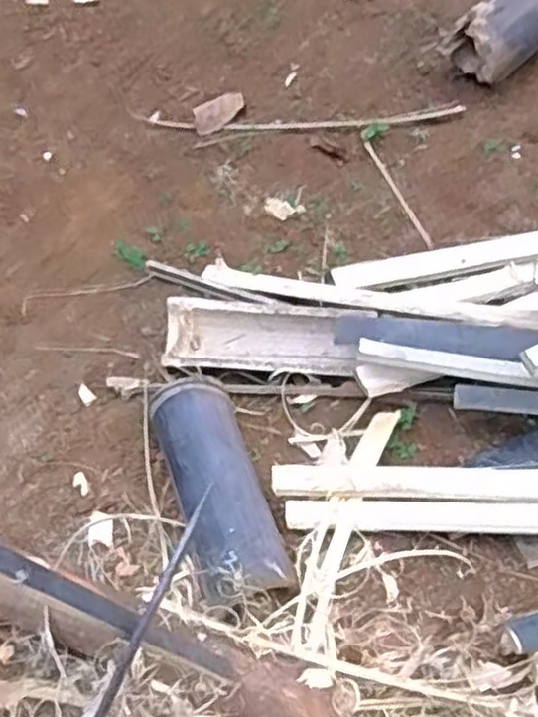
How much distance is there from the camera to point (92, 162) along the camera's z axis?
1086 millimetres

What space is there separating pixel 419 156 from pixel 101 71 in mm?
508

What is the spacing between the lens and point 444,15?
1270 mm

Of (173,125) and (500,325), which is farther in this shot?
(173,125)

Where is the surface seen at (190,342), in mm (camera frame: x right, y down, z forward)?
(-91, -17, 871)

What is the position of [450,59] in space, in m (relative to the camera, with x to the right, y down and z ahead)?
(0.271, -0.441, 1.162)

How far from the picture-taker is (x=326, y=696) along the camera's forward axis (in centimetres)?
61.7

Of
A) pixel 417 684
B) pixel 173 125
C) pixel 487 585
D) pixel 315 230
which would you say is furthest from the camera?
pixel 173 125

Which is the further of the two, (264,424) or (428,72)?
(428,72)

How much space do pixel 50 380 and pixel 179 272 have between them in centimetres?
21.7

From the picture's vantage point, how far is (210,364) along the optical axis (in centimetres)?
85.2

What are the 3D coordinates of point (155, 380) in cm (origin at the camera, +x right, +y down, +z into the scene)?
(-13.0, 2.7, 85.7)

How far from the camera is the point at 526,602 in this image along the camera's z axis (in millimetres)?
713

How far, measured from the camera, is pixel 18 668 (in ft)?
2.170

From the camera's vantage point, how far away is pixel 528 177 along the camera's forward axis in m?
1.070

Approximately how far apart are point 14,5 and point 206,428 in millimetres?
909

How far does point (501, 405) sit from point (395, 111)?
56.6 cm

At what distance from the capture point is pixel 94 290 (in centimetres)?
95.0

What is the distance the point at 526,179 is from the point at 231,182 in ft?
1.349

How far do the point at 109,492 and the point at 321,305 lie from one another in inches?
13.06

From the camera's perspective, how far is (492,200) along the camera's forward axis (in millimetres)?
1040

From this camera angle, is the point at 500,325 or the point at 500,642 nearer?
the point at 500,642

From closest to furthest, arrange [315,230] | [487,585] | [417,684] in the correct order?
[417,684]
[487,585]
[315,230]
